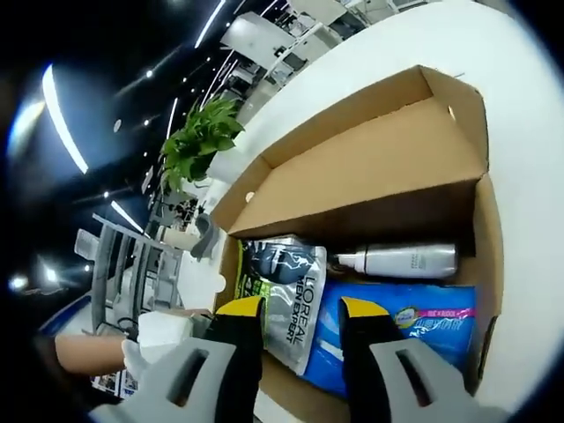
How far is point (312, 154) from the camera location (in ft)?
0.80

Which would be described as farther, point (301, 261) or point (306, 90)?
point (306, 90)

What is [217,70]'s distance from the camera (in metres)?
4.21

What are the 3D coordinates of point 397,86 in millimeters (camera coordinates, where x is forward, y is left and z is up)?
(146, -111, 142)

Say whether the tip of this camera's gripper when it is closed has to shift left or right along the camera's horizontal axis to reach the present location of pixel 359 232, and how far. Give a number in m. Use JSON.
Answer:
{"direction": "right", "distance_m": 0.039}

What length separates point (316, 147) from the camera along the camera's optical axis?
252 millimetres

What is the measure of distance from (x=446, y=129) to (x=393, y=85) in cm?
9.8

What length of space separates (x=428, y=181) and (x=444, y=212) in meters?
0.03

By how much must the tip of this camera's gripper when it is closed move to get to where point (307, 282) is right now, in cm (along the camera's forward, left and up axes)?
(2.1, 0.3, -0.1)

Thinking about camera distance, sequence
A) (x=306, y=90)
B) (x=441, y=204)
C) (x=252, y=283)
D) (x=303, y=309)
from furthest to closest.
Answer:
1. (x=306, y=90)
2. (x=252, y=283)
3. (x=303, y=309)
4. (x=441, y=204)

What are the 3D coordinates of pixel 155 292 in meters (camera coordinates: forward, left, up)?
(1.627, 1.724, -0.939)

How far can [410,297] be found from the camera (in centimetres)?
9.6

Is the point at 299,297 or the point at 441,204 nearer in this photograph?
the point at 441,204

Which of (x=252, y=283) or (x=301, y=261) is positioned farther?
(x=252, y=283)

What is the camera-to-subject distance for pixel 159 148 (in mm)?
4361

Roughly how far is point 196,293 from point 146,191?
230.26 inches

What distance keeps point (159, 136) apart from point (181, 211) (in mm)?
2506

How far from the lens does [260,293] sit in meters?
0.19

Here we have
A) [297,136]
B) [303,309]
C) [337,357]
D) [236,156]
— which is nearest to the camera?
[337,357]

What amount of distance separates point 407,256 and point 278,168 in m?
0.25

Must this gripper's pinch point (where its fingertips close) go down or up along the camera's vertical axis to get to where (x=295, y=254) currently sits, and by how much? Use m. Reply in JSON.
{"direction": "up", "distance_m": 0.020}

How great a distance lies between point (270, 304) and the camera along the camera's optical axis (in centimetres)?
17.1

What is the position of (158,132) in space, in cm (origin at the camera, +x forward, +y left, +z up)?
(386.7, 403.1, 240.0)

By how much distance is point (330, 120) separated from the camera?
22.1cm

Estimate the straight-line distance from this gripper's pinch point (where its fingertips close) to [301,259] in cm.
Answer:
3.6

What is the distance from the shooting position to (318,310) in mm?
132

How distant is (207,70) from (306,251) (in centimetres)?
646.4
